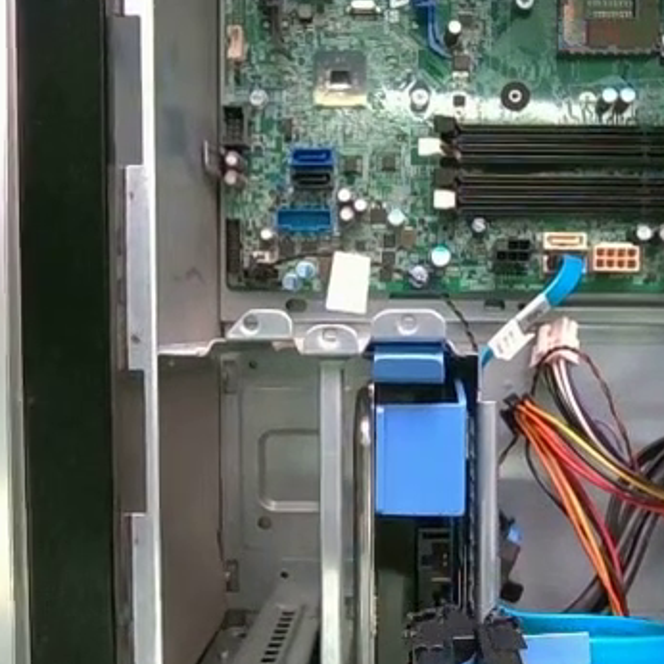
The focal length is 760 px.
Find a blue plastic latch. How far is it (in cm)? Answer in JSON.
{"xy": [398, 363], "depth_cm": 17.2}
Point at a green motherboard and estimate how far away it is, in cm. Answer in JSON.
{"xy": [463, 106], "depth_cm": 31.2}
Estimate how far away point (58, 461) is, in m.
0.162
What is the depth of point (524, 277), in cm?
31.6
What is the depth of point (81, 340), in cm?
16.1
